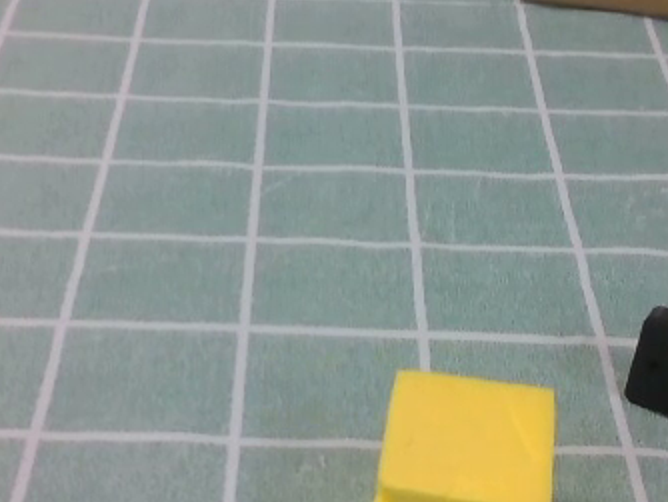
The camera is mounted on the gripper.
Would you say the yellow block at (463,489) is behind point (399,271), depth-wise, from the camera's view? no
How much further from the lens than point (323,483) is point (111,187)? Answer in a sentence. It's 0.095 m farther away.
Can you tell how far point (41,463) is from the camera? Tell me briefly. Maybe 0.285 m.
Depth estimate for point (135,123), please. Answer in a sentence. Point (135,123) sits about 0.408 m away.
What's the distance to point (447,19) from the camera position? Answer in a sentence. It's 0.477 m away.
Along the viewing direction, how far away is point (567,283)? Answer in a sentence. It's about 0.347 m away.
